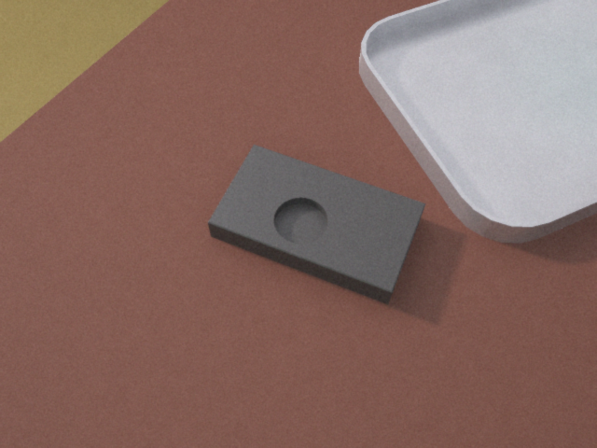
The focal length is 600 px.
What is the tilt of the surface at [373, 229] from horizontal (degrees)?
0
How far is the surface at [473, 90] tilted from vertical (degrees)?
90
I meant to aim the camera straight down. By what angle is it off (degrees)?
31
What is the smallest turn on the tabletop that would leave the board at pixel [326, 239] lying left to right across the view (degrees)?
23
